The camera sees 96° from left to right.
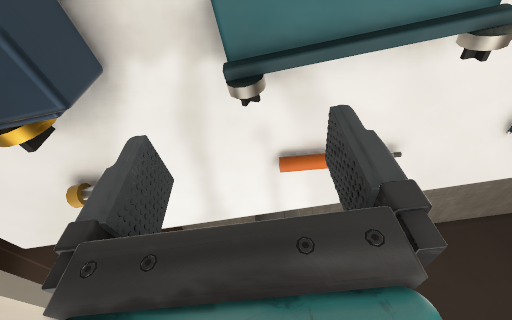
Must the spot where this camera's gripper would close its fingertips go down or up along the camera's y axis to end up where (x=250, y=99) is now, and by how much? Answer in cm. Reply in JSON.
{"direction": "up", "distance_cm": 3.5}

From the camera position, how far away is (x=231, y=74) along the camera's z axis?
0.148 metres

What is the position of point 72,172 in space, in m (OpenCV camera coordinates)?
(-0.214, 0.015, 0.268)

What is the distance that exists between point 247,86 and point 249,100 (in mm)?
18

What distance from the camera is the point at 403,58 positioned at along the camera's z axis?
19.3 centimetres

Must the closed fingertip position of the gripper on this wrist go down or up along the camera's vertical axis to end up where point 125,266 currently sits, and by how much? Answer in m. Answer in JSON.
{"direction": "down", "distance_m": 0.037}

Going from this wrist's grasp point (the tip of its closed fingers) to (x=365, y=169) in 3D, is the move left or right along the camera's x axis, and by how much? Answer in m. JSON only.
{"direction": "right", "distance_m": 0.048}

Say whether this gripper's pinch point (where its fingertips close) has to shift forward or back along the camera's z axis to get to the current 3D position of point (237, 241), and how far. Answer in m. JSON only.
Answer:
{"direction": "back", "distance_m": 0.067}

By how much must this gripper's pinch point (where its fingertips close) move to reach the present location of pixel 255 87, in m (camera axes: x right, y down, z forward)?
(0.008, -0.039, 0.015)

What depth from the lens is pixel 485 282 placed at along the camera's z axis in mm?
1818

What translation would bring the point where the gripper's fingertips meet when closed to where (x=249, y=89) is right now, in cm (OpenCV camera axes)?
(0.4, -3.7, 1.4)

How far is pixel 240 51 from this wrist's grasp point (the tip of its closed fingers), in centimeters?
6.5

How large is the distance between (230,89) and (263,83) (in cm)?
2.2

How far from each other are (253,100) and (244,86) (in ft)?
0.060

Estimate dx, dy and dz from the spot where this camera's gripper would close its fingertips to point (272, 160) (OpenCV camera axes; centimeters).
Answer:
(2.7, 0.8, 14.1)

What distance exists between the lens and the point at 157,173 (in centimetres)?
12.6

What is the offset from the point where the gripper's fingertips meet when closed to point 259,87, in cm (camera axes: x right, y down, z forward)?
(1.0, -3.9, 1.7)

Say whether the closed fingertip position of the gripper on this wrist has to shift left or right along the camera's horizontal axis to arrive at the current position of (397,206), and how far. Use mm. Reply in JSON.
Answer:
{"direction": "right", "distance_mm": 51}

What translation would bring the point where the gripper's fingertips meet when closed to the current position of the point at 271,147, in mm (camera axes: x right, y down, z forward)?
(25, -7, 126)

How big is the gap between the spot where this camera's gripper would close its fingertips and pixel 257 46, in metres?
0.068
